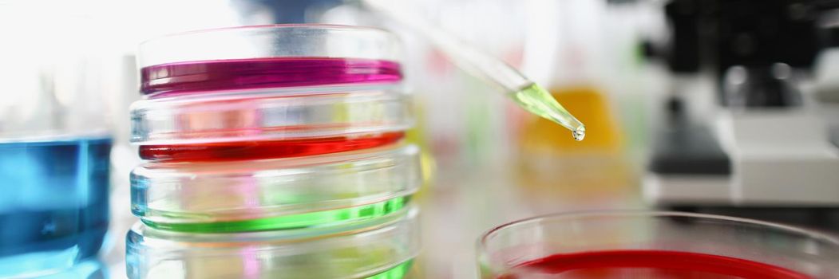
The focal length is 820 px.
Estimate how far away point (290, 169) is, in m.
0.277
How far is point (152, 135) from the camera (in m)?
0.289
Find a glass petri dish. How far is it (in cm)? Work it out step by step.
Pixel: (275, 190)
Opposite edges: (133, 200), (421, 180)
Size in the image = √((421 - 133)² + (200 - 180)²) = 289 px
True size ≈ 9.8 cm
Distance from the camera = focal length · true size / size in the image = 820 · 9.8 / 289 = 27.8 cm
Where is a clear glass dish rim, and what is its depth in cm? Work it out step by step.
Pixel: (267, 104)
Opposite edges: (132, 121), (411, 104)
Size in the image = √((411 - 132)² + (121 - 104)²) = 280 px
True size ≈ 9.8 cm
Distance from the camera = focal length · true size / size in the image = 820 · 9.8 / 280 = 28.7 cm
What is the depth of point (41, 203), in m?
0.316
